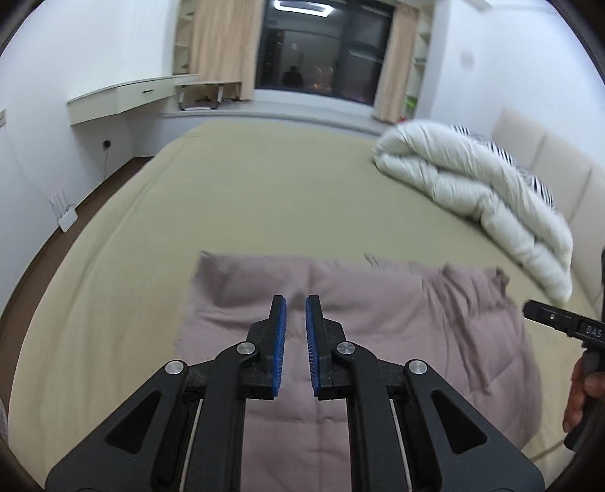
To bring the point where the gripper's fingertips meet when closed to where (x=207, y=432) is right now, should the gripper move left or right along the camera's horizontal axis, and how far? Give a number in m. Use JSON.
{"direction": "left", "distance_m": 0.022}

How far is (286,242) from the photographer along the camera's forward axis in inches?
19.22

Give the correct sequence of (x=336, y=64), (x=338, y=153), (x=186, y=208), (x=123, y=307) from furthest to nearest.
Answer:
(x=336, y=64)
(x=338, y=153)
(x=186, y=208)
(x=123, y=307)

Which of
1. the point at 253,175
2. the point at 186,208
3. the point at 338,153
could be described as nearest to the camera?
the point at 186,208

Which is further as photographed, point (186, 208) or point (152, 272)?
point (186, 208)

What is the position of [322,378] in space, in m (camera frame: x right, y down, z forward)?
(0.008, 0.043, 0.069)

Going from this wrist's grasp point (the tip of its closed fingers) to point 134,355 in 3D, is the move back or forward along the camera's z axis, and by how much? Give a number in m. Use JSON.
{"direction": "forward", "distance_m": 0.113}

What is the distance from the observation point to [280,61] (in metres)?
2.15

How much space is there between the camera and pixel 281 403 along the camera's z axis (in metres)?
0.23

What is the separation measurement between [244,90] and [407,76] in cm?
182.9

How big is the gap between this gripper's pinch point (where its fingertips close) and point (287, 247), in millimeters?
347

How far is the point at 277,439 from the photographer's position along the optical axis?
0.19 metres

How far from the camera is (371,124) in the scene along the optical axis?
6.991 ft

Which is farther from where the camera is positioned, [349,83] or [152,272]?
[349,83]

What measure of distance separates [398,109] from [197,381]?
2.94m

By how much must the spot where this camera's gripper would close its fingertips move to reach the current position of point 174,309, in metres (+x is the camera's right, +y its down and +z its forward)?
(-0.193, 0.064, 0.192)

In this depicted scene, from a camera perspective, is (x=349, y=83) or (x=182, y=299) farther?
(x=349, y=83)

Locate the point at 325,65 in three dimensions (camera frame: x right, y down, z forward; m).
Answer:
(0.324, -2.170, 2.209)

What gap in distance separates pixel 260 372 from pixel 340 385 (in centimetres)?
2.7

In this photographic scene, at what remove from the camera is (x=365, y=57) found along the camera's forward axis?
2.08m

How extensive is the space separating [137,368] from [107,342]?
0.235ft

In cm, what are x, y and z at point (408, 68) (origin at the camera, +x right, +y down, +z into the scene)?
(124.0, -200.0, 186.9)

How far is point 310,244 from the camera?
0.49 m

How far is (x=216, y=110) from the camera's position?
1738 mm

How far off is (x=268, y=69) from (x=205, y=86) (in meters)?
0.78

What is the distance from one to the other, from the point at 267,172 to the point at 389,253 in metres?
0.45

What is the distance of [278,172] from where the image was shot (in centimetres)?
73.5
